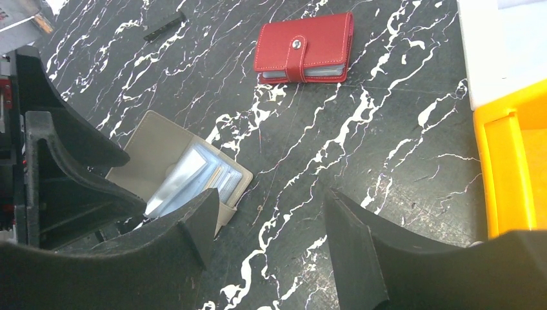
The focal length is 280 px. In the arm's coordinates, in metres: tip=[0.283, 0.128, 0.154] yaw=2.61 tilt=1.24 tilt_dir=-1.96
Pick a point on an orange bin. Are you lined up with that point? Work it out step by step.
Orange bin: pixel (509, 119)
Going straight down, the gripper lands at: (319, 220)
Error right in the picture ≈ 0.151 m
Error up in the picture ≈ 0.054 m
Picture right, in the arm's axes = (cos(yaw), sin(yaw)) = (cos(2.61), sin(2.61)) = (-0.862, 0.507)
Picture up, in the arm's axes = (-sin(yaw), cos(yaw)) = (-0.507, -0.862)
Move = error right × picture right + error up × picture up = 0.151 × (-0.862, 0.507) + 0.054 × (-0.507, -0.862) = (-0.158, 0.030) m
Target = tip + move = (0.283, 0.128) + (-0.158, 0.030) = (0.125, 0.158) m
Length of the move = √((-0.158)² + 0.030²) = 0.161 m
Lined up (within 0.02 m)? 0.161 ≥ 0.02, so no
